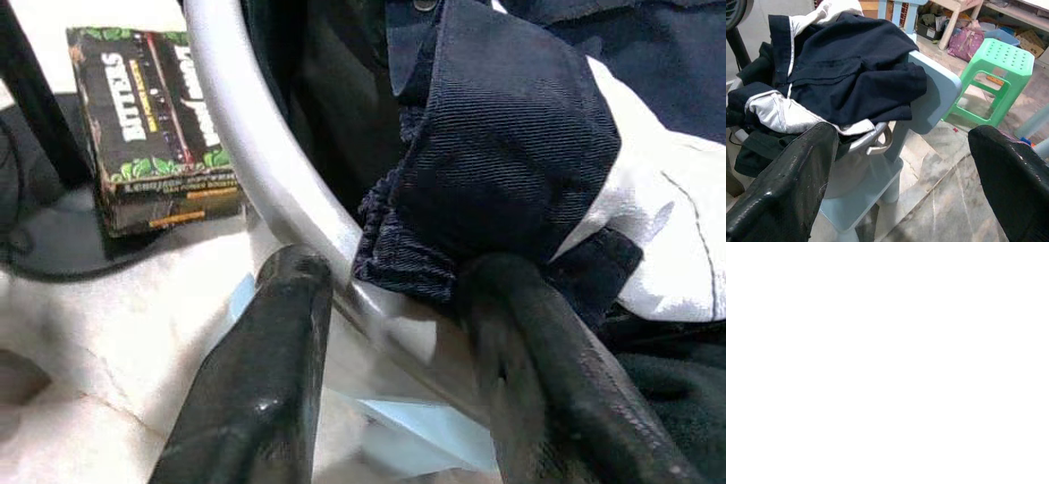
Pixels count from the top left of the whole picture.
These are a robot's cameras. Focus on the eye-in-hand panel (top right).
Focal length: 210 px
Prompt: If I'm looking through this camera, how far away is the metal basin @ (x=862, y=146)? [cm] No need to be exact.
Response: 34

Prompt: What's the depth to the spot at (x=844, y=191)? [cm] No need to be exact.
Response: 54

Prompt: Could you check which is nearer to the camera, the spot at (x=731, y=123) or the spot at (x=811, y=27)?
Response: spot at (x=731, y=123)

Prompt: What's the depth of the spot at (x=865, y=129) in this frame? [cm] No need to be exact.
Response: 35

Prompt: How far is the spot at (x=929, y=170) beyond the spot at (x=846, y=223) as seen from the camera? [cm] No need to be exact.
Response: 44

Prompt: So how far away from us is the spot at (x=909, y=22) in this picture? [cm] No need to be exact.
Response: 121

